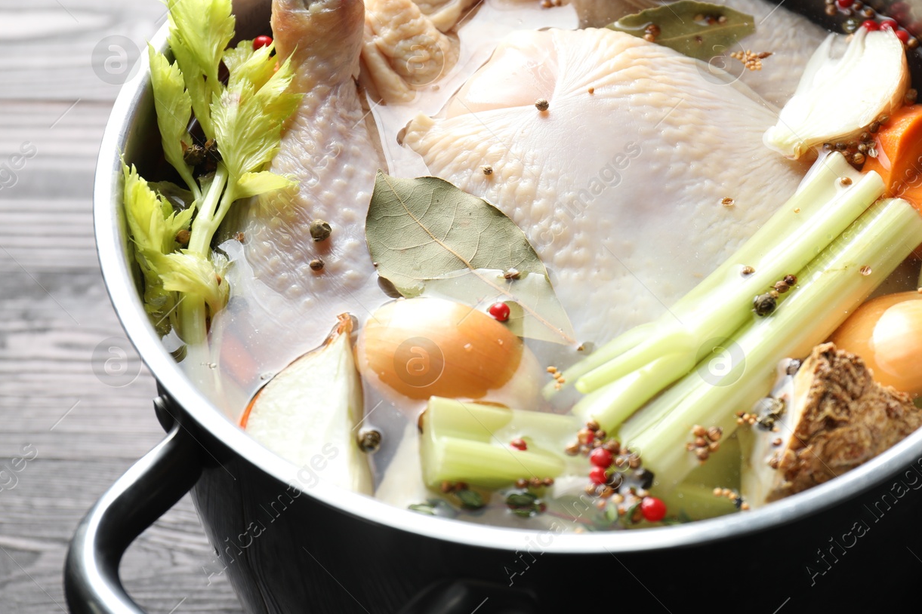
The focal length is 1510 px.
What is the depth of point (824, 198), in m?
0.429
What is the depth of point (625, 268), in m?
0.418
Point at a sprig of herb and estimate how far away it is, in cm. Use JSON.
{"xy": [233, 139], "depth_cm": 41.3}
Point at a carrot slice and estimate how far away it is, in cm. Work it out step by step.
Position in the image: (910, 155)
Edge pixels: (905, 201), (914, 105)
Size in pixels = sqrt((914 - 905)**2 + (201 - 105)**2) = 96 px
Physical size ~ 2.8 cm
Depth = focal length * physical size / size in pixels = 1510 * 2.8 / 96 = 44.0 cm
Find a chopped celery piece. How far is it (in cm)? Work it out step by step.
Position in the image: (747, 255)
Edge pixels: (551, 388), (853, 167)
Size in pixels = sqrt((853 - 551)**2 + (388 - 167)**2) = 374 px
Physical size ~ 10.4 cm
Depth = focal length * physical size / size in pixels = 1510 * 10.4 / 374 = 42.0 cm
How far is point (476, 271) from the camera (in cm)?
41.3
